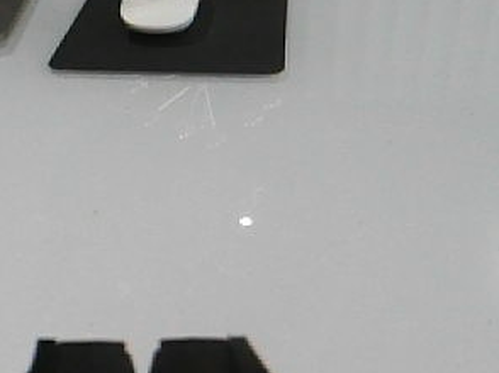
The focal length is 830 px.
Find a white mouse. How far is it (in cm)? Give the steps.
Position in the image: (158, 2)
Edges: (121, 2), (197, 2)
Apparent size = 197 - 121 = 76 px
Real size ≈ 5.7 cm
Distance = focal length × real size / apparent size = 830 × 5.7 / 76 = 62.2 cm
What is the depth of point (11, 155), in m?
0.487
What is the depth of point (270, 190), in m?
0.441
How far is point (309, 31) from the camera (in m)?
0.619
